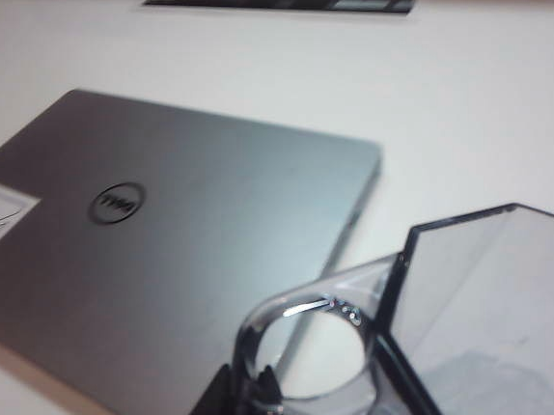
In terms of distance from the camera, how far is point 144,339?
243mm

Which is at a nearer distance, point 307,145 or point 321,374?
point 321,374

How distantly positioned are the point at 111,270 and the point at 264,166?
4.93 inches

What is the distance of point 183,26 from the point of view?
0.567m

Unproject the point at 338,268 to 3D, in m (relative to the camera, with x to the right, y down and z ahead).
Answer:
(0.038, 0.038, 0.271)

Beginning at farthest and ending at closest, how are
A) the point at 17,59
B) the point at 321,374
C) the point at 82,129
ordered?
the point at 17,59 > the point at 82,129 > the point at 321,374

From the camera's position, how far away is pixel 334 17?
506 mm

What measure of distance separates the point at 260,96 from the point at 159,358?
0.884 ft

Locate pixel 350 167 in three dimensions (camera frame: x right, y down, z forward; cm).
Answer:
(5.1, -2.8, 30.3)

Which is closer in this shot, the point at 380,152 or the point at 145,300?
the point at 145,300

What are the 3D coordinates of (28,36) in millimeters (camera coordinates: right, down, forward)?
(-357, -246, 645)

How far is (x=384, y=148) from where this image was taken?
339 millimetres

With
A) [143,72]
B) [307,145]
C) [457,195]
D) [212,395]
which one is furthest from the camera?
[143,72]

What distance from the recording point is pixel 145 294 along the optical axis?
263 mm

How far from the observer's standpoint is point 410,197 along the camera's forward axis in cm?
30.0

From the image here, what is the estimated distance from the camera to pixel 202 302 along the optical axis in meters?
0.252

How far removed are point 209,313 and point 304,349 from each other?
56 mm

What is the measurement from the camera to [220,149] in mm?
345

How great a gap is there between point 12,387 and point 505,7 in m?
0.537

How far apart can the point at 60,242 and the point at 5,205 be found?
0.258ft

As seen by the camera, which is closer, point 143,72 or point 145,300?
point 145,300

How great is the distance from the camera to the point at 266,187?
0.305 m

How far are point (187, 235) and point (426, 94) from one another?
9.31 inches
